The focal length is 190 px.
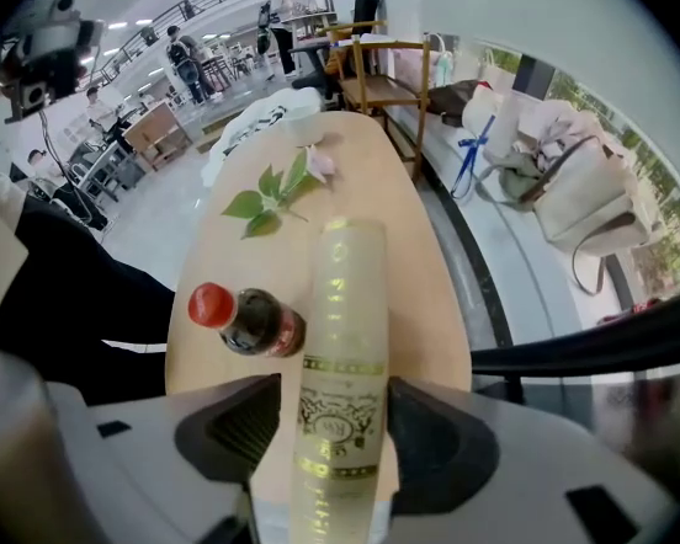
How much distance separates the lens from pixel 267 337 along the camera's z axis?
0.446ft

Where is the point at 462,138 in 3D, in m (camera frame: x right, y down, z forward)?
(0.478, -0.527, 0.577)

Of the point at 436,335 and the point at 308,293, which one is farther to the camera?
the point at 308,293

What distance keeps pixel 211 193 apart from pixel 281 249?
1.091 ft

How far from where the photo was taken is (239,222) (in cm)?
36.3

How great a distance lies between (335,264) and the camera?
0.098 meters

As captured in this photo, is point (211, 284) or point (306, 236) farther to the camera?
point (306, 236)

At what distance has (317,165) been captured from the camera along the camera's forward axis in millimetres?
354

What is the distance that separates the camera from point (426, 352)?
21.4 centimetres

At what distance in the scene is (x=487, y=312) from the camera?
63.3 cm

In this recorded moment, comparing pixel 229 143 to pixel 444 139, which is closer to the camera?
pixel 444 139

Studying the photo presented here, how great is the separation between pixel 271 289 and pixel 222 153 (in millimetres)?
1308

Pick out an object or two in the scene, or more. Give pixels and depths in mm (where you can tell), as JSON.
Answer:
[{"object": "pale cream tube", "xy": [339, 374]}, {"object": "small dark bottle", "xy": [260, 321], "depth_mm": 132}]

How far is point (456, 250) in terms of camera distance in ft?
2.515

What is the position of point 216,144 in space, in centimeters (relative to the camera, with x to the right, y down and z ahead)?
(-90.9, -97.6, 109.8)

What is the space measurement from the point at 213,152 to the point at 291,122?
3.733 feet

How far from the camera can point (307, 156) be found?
1.097 ft

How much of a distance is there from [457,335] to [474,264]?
64.6cm
